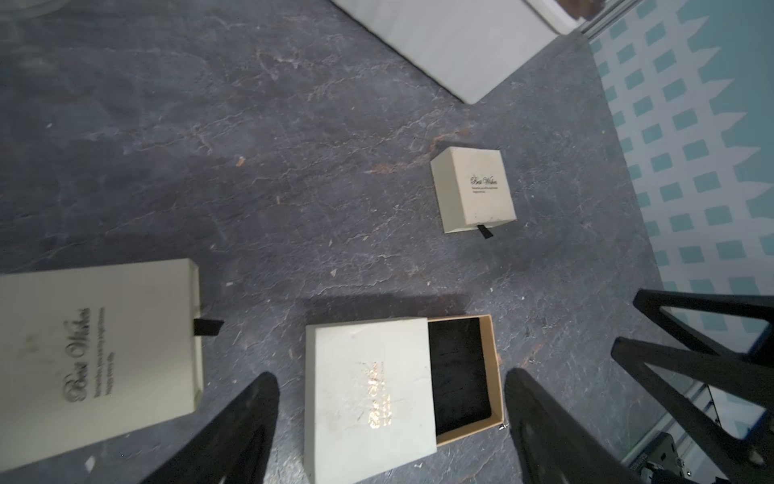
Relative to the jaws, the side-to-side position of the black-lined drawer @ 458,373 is 2.5 in right.
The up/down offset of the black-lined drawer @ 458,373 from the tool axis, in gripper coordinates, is 5.0 in down.
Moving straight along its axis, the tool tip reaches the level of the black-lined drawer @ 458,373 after 4.1 in.
